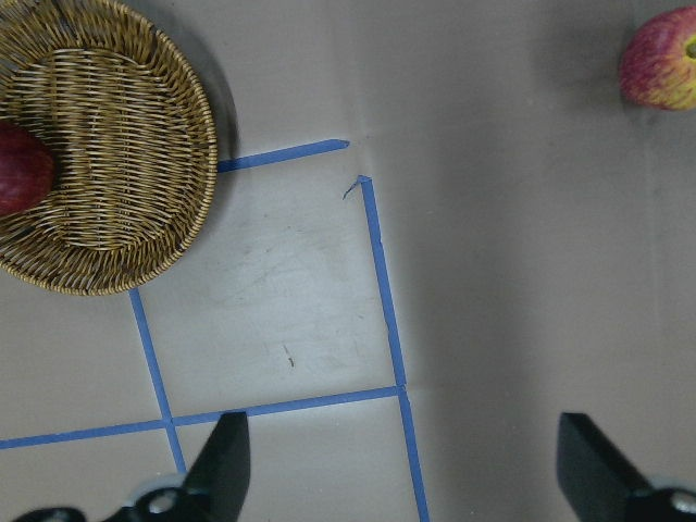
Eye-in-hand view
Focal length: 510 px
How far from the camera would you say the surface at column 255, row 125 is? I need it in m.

0.444 meters

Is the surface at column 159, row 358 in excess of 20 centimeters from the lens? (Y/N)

Y

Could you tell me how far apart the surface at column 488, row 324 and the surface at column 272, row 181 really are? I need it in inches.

9.3 inches

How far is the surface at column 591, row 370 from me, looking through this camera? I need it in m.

0.475 meters

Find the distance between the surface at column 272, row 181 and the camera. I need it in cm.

45.3 centimeters

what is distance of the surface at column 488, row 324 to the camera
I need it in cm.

47.0 centimeters

